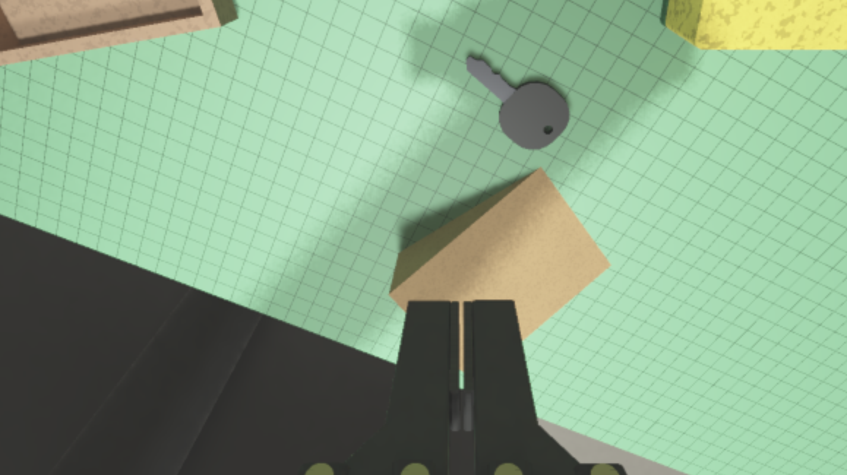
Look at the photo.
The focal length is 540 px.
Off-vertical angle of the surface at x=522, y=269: 68°
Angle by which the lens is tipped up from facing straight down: 33°
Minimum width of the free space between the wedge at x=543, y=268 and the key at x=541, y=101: 1.0 cm
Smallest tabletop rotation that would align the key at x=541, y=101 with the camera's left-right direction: 39°
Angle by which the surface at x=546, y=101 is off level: 0°
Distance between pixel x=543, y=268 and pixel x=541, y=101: 7.7 cm
